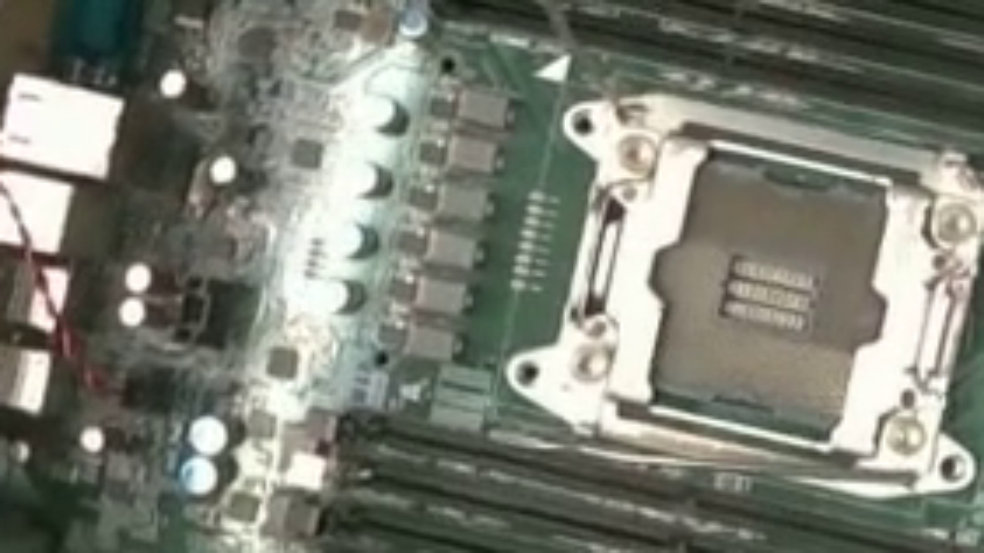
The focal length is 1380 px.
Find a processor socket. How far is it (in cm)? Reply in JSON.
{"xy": [772, 271], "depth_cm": 29.8}
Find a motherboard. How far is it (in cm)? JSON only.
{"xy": [656, 281], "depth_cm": 29.9}
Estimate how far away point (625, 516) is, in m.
0.30
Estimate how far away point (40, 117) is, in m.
0.28
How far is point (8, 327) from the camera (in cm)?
29.6
